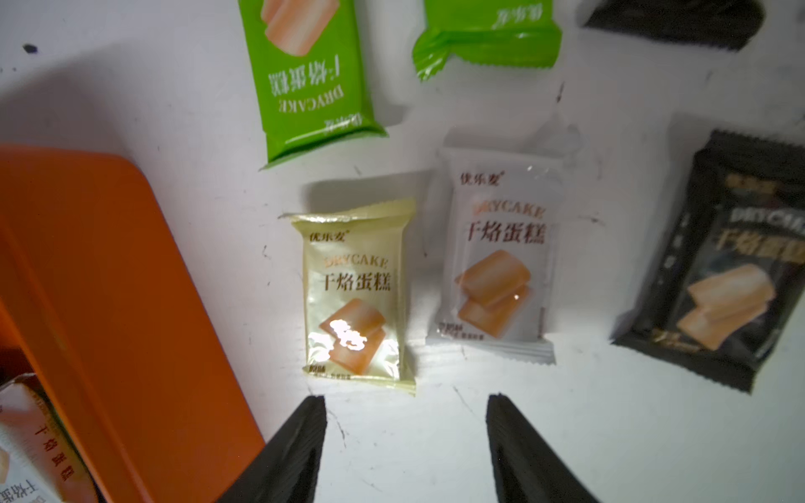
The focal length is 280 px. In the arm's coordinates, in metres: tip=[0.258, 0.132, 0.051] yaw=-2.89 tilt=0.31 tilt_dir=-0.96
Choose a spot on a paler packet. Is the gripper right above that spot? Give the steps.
Paler packet: at (353, 278)
Where the gripper would land: (413, 344)
Offset right in the image ≈ -0.025 m
Offset up in the image ≈ 0.034 m
Image right, in the arm's axes = (cos(yaw), sin(yaw)) = (cos(-2.89), sin(-2.89)) = (-0.969, -0.249)
Image up, in the arm's axes = (-sin(yaw), cos(yaw)) = (0.249, -0.969)
Move = offset right × image right + offset up × image up = -0.025 × (-0.969, -0.249) + 0.034 × (0.249, -0.969) = (0.033, -0.027) m
Target = tip + move = (0.258, 0.132) + (0.033, -0.027) = (0.291, 0.105) m
Distance to move = √(0.033² + (-0.027)²) = 0.043 m
Lined up (within 0.02 m)? 0.043 ≥ 0.02, so no
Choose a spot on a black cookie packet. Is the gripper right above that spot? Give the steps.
Black cookie packet: at (728, 283)
Where the gripper would land: (413, 344)
Offset right in the image ≈ 0.116 m
Offset up in the image ≈ 0.037 m
Image right, in the arm's axes = (cos(yaw), sin(yaw)) = (cos(-2.89), sin(-2.89)) = (-0.969, -0.249)
Image up, in the arm's axes = (-sin(yaw), cos(yaw)) = (0.249, -0.969)
Move = offset right × image right + offset up × image up = 0.116 × (-0.969, -0.249) + 0.037 × (0.249, -0.969) = (-0.103, -0.065) m
Target = tip + move = (0.258, 0.132) + (-0.103, -0.065) = (0.155, 0.067) m
Distance to move = √((-0.103)² + (-0.065)²) = 0.122 m
Lined up (within 0.02 m)? 0.122 ≥ 0.02, so no
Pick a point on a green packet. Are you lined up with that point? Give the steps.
Green packet: at (303, 42)
Where the gripper would land: (413, 344)
Offset right in the image ≈ -0.042 m
Offset up in the image ≈ 0.118 m
Image right, in the arm's axes = (cos(yaw), sin(yaw)) = (cos(-2.89), sin(-2.89)) = (-0.969, -0.249)
Image up, in the arm's axes = (-sin(yaw), cos(yaw)) = (0.249, -0.969)
Move = offset right × image right + offset up × image up = -0.042 × (-0.969, -0.249) + 0.118 × (0.249, -0.969) = (0.070, -0.104) m
Target = tip + move = (0.258, 0.132) + (0.070, -0.104) = (0.328, 0.028) m
Distance to move = √(0.070² + (-0.104)²) = 0.125 m
Lined up (within 0.02 m)? 0.125 ≥ 0.02, so no
